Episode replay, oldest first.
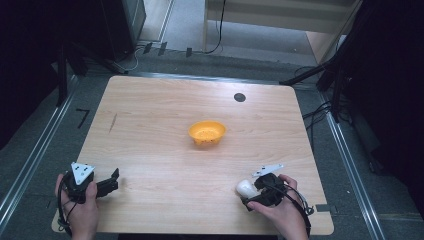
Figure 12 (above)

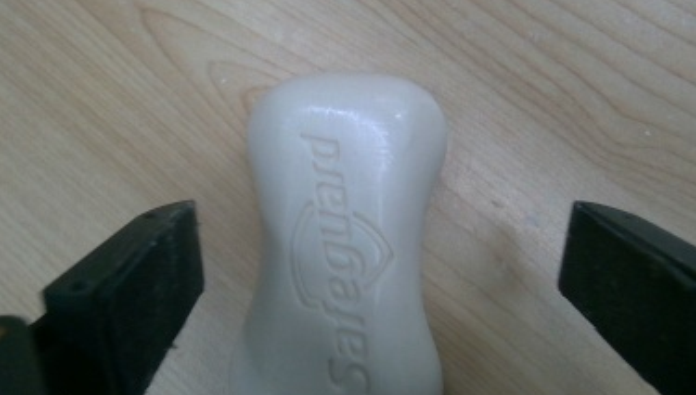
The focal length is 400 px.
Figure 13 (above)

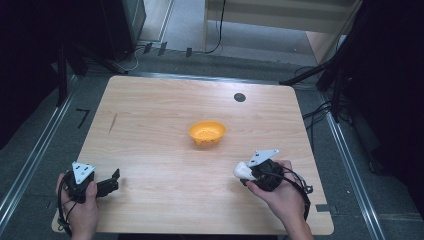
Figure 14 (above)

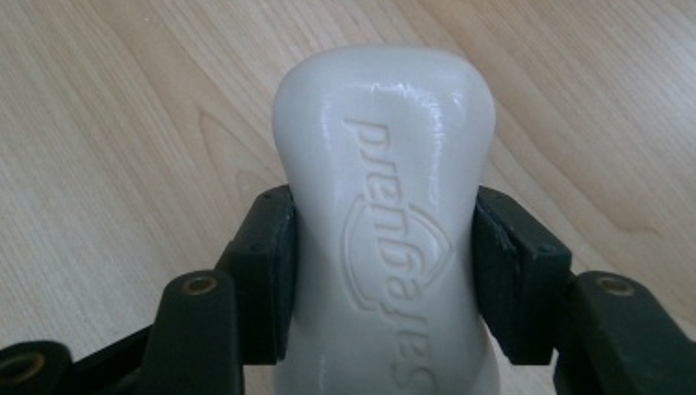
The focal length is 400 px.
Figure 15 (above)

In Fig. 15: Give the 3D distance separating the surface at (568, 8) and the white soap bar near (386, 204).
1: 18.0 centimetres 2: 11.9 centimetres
1
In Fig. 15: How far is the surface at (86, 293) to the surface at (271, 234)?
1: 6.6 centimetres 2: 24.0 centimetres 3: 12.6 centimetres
3
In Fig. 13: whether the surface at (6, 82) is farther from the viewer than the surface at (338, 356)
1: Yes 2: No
1
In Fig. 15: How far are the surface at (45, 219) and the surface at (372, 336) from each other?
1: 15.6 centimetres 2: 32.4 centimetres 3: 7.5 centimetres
1
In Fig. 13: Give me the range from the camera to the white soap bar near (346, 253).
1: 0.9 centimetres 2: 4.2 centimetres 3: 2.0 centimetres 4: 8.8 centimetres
4
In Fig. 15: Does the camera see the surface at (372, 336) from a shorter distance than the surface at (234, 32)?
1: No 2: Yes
2
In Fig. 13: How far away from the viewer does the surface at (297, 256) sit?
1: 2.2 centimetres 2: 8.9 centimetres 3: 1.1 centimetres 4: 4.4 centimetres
2
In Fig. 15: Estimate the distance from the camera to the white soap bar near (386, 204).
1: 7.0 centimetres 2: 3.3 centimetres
1
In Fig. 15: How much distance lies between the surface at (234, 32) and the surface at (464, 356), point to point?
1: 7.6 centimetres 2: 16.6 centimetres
2
